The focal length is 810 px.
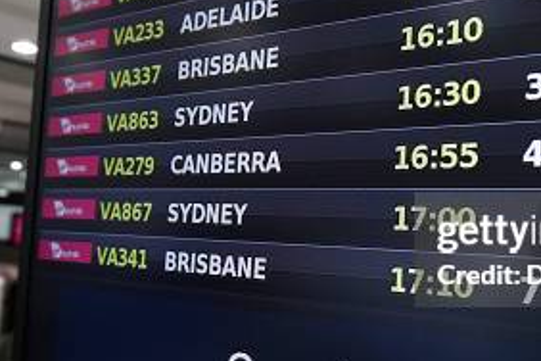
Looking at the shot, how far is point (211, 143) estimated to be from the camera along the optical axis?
1208 mm

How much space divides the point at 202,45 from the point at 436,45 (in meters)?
0.44

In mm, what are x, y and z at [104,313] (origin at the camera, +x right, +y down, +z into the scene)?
(-266, 213, 1336)

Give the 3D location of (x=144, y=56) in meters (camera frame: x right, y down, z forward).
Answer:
(-0.21, -0.21, 1.35)

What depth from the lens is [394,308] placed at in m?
0.94

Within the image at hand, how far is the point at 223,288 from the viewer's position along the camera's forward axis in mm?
1154

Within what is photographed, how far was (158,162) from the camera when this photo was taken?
1292 mm

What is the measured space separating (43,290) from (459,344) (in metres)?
0.85

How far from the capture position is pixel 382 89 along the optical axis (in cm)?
100

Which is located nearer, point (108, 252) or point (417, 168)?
point (417, 168)

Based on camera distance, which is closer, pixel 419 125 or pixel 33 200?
pixel 419 125

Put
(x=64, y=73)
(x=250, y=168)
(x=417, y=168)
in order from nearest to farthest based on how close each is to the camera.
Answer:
(x=417, y=168) → (x=250, y=168) → (x=64, y=73)

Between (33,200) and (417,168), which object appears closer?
(417,168)

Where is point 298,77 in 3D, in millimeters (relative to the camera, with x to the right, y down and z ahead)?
(39, -141, 1104)

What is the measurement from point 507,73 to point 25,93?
1055cm

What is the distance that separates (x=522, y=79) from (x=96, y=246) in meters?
0.79

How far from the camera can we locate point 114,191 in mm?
1359

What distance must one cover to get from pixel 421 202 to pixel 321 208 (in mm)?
155

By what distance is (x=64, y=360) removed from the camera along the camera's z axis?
4.60 feet

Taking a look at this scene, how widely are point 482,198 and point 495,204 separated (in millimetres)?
19

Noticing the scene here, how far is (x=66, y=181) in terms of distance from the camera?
57.9 inches

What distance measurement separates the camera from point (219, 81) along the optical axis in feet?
3.98

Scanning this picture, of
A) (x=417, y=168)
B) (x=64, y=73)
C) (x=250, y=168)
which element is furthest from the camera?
(x=64, y=73)
